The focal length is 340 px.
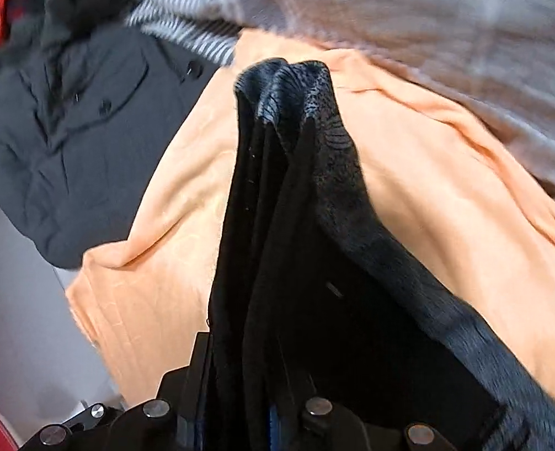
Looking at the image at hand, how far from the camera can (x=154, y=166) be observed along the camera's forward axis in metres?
0.367

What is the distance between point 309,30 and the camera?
12.14 inches

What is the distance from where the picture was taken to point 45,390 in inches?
50.14

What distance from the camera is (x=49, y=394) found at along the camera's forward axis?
125.4 centimetres

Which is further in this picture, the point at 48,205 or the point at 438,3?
the point at 48,205

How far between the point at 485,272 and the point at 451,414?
0.388 ft

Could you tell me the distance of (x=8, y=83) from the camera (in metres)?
0.554

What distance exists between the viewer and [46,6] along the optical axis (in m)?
0.406

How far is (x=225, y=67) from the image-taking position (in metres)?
0.364

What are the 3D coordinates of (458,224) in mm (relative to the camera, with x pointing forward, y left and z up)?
(258, -154, 4)

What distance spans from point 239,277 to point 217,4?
13.53 inches

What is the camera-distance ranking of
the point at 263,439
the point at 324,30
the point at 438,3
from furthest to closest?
the point at 324,30, the point at 438,3, the point at 263,439

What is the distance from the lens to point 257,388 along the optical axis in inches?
3.49

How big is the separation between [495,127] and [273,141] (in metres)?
0.220

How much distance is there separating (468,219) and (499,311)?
83 mm

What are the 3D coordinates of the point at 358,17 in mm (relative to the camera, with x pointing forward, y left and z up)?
(244, -74, 177)

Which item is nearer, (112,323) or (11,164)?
(112,323)

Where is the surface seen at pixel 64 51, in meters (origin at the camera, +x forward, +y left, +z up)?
(0.465, 0.370, 0.330)

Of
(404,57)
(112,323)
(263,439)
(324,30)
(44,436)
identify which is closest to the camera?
(44,436)

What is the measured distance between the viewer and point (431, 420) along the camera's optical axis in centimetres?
20.7

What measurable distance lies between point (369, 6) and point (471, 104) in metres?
0.111

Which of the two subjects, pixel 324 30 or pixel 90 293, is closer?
pixel 324 30

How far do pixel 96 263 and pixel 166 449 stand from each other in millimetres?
375
